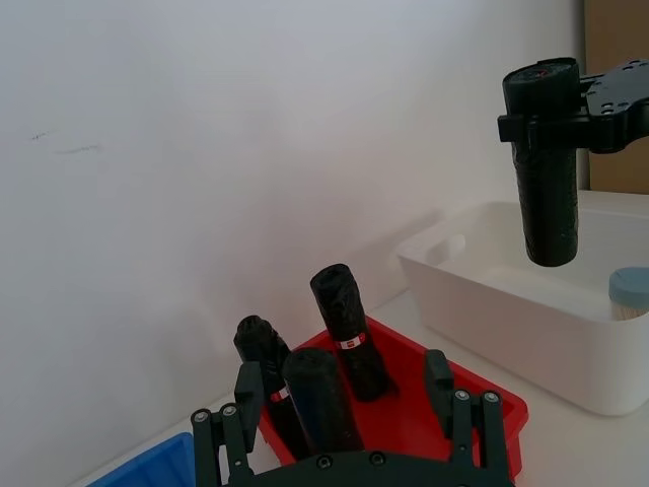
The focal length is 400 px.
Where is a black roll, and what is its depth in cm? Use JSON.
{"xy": [311, 375], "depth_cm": 27.4}
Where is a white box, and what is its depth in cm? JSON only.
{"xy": [537, 320], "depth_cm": 35.8}
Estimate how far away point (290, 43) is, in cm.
49.9
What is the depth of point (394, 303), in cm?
64.1
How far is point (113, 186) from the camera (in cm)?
43.4
